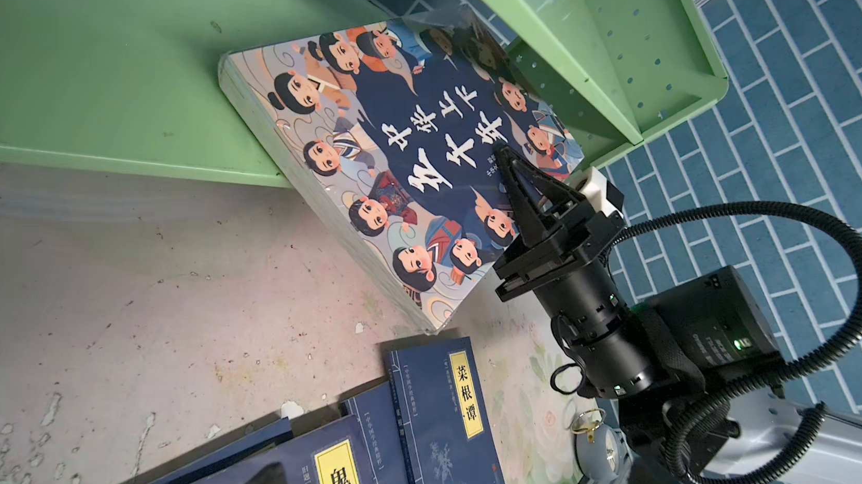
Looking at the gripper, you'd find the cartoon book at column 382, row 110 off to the left in this shot.
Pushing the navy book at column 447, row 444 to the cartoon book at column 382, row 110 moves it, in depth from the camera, closer
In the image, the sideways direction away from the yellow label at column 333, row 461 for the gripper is right.
